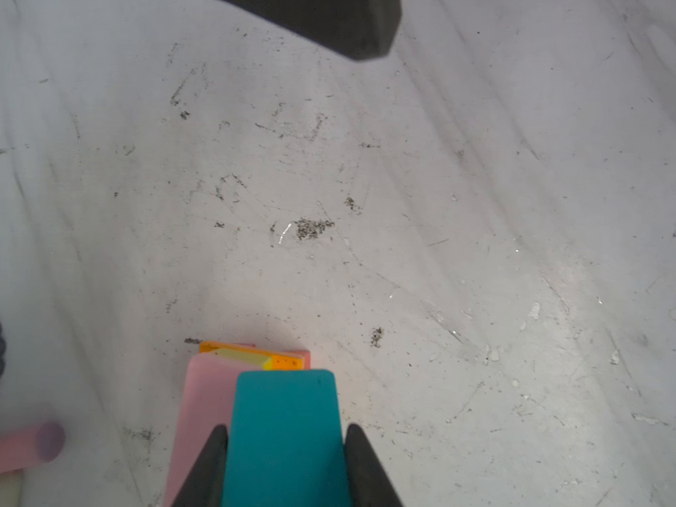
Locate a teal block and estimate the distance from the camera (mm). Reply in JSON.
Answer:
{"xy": [285, 426], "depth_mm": 84}

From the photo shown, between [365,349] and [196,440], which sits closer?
[196,440]

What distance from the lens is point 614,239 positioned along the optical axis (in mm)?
236

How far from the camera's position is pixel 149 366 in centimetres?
23.7

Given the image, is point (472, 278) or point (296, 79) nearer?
point (472, 278)

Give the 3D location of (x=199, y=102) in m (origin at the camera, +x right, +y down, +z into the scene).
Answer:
(-0.116, -0.117, 0.267)

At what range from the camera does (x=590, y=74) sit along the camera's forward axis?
0.831ft

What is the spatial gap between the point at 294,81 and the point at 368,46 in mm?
214

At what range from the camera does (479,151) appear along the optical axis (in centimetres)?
24.9

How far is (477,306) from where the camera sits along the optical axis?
0.766 feet

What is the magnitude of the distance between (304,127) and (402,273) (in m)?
0.13

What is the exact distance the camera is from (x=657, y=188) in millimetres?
240

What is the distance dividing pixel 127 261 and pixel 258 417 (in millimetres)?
225

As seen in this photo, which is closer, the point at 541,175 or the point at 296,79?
the point at 541,175

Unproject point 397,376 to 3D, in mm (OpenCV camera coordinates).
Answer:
(37, 75, 229)

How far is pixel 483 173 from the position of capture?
0.809ft

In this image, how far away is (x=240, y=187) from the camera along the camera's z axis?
10.01 inches

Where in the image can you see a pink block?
(199,416)

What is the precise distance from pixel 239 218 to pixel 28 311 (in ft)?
0.64
